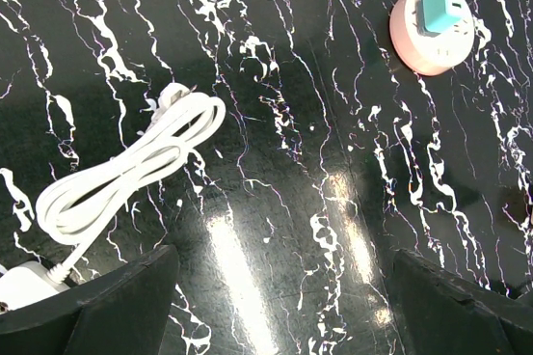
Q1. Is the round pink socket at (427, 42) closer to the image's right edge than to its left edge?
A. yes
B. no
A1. A. yes

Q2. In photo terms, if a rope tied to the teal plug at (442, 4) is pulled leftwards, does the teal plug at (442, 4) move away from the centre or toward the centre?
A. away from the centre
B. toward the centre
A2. B. toward the centre

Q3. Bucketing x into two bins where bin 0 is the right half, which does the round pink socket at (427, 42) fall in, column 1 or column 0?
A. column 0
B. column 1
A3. A. column 0

